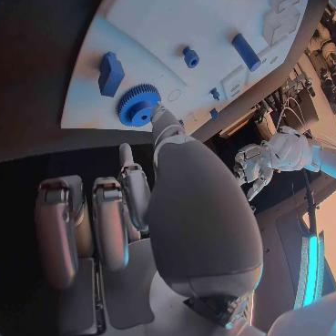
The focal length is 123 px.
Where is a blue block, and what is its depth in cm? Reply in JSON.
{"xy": [110, 71], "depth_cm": 7.5}
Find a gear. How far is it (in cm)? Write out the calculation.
Location: (139, 105)
Edges: (127, 125), (148, 84)
Size in the image = √((148 - 127)² + (125 - 84)²) = 46 px
True size ≈ 5.3 cm
Distance from the camera = focal length × true size / size in the image = 123 × 5.3 / 46 = 14.2 cm
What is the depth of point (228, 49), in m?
0.12
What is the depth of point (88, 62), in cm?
7.9
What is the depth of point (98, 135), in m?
0.19
